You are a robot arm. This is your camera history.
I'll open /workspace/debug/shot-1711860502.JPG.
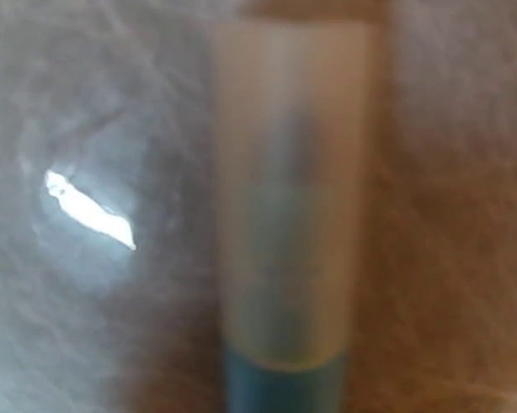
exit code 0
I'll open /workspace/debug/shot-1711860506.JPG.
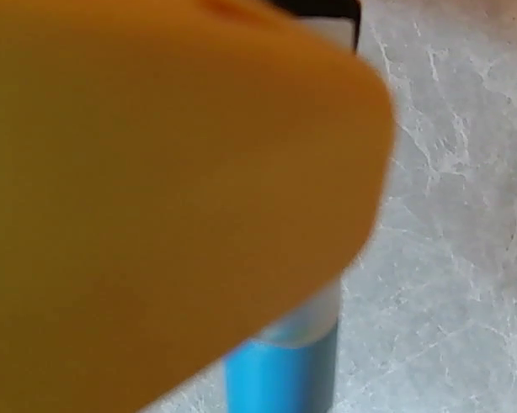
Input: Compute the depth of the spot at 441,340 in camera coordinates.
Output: 185 mm
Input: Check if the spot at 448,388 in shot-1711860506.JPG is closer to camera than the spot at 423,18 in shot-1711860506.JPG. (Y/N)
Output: Y
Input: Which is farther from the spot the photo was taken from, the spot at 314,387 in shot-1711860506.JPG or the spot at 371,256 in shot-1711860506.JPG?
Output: the spot at 371,256 in shot-1711860506.JPG
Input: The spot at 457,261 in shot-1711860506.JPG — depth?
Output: 188 mm
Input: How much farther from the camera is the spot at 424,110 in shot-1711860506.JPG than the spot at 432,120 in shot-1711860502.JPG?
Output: 143 mm
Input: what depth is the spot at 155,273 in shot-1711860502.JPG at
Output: 72 mm
